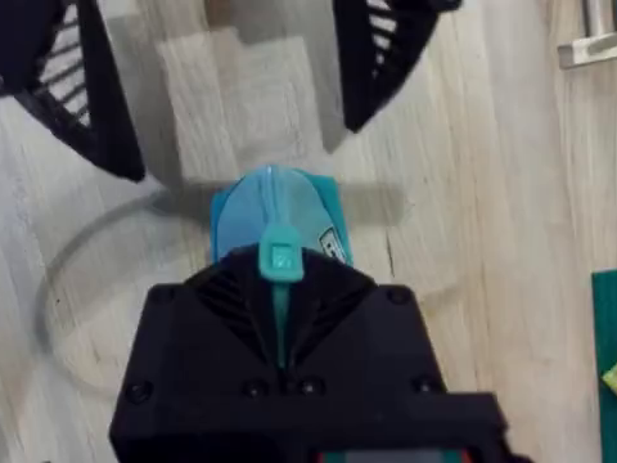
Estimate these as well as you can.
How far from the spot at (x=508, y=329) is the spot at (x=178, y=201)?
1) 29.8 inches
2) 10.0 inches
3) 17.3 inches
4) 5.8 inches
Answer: 2) 10.0 inches
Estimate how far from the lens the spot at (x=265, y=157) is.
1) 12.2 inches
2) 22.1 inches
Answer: 1) 12.2 inches
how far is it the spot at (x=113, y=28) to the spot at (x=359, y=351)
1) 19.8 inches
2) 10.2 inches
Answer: 2) 10.2 inches
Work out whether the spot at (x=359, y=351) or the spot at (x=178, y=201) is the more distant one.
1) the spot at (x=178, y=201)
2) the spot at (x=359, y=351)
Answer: 1) the spot at (x=178, y=201)
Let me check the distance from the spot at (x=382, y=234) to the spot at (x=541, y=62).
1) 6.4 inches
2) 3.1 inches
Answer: 1) 6.4 inches
